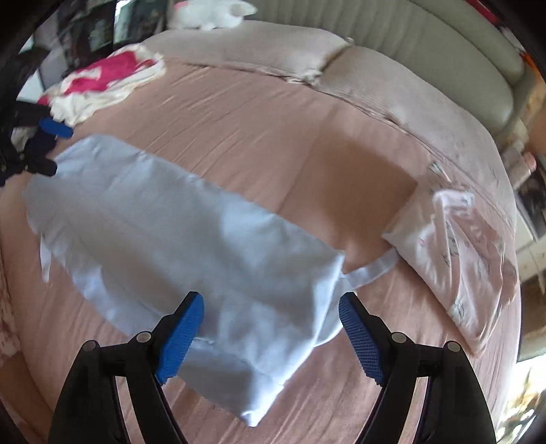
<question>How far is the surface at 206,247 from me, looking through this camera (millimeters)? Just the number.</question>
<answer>152</answer>
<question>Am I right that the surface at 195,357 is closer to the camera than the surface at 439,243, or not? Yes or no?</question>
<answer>yes</answer>
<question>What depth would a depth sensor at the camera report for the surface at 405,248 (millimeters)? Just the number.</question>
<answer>179</answer>
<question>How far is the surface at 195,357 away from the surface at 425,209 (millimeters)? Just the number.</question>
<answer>247</answer>
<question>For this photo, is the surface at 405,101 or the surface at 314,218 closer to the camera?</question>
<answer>surface at 314,218</answer>
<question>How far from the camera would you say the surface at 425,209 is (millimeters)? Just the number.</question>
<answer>178</answer>
